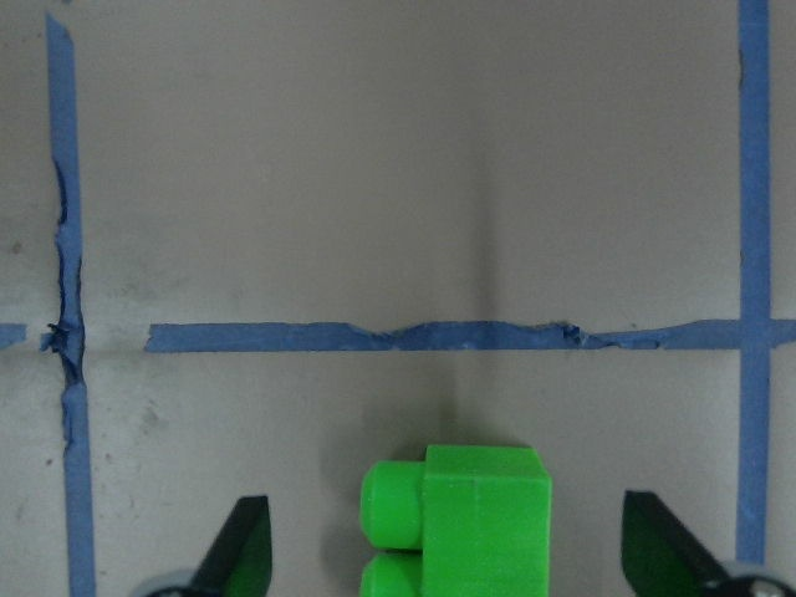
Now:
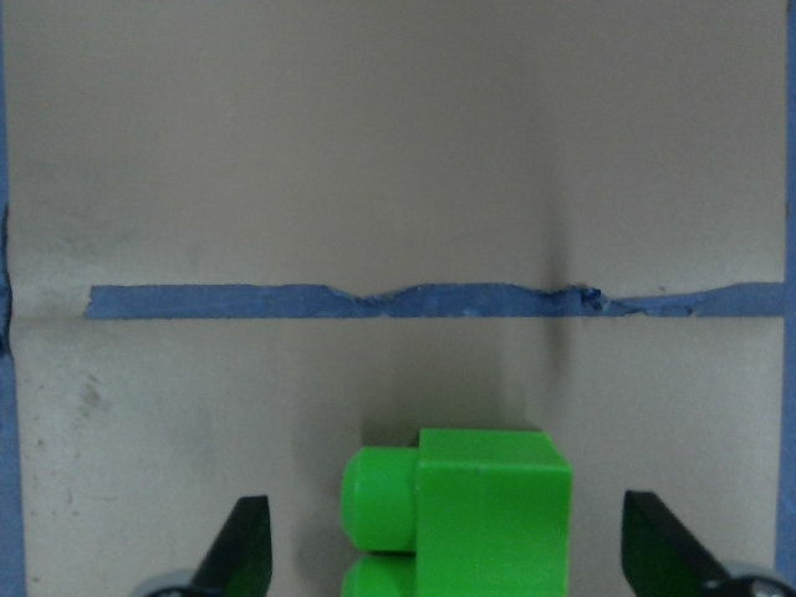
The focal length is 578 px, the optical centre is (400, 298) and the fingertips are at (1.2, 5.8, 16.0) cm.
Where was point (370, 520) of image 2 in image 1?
[384, 523]
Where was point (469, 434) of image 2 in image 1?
[468, 450]
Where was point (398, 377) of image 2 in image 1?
[408, 401]
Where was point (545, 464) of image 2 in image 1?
[533, 476]
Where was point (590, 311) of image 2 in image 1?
[571, 345]
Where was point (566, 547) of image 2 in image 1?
[549, 549]
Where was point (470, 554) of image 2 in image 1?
[467, 552]
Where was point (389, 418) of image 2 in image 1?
[401, 436]
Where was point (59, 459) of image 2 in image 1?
[123, 470]
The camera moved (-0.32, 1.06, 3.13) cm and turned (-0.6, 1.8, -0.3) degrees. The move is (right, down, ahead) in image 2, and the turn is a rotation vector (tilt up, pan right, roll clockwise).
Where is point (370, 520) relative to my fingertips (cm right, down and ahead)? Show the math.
Same point in image 1: (384, 523)
Lens distortion: small
With the camera's turn undone = (384, 523) rotated by (0.6, -1.8, 0.3) degrees = (365, 516)
Disparity in x = 365 - 370 = -5 px, too small to triangulate
Estimated depth ≈ 14.7 cm
Right of the camera = (x - centre x) · depth / focal length = (370 - 400) · 14.7 / 578 = -0.8 cm
Down from the camera = (y - centre y) · depth / focal length = (520 - 298) · 14.7 / 578 = 5.6 cm
From the fingertips = (right, down, depth) - fingertips = (-0.8, 5.6, 14.7) - (1.2, 5.8, 16.0) = (-2.0, -0.2, -1.3) cm
Between the fingers? yes
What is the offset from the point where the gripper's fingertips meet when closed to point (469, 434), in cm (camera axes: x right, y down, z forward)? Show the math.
Same point in image 1: (468, 450)
Lens distortion: small
With the camera's turn undone = (468, 450) rotated by (0.6, -1.8, 0.3) degrees = (449, 443)
Disparity in x = 449 - 469 = -20 px
Pixels from centre = 449 - 400 = 49 px
Depth = (focal length · move right - pixels from centre · move ahead) / disparity = (578 · (-0.32) - 49 · 3.13) / (-20) = (-184.96 - 153.37) / (-20) = -338.33 / (-20) = 16.9 cm
Right of the camera = (x - centre x) · depth / focal length = (469 - 400) · 16.9 / 578 = 2.0 cm
Down from the camera = (y - centre y) · depth / focal length = (434 - 298) · 16.9 / 578 = 4.0 cm
From the fingertips = (right, down, depth) - fingertips = (2.0, 4.0, 16.9) - (1.2, 5.8, 16.0) = (0.8, -1.8, 0.9) cm
Between the fingers? maybe
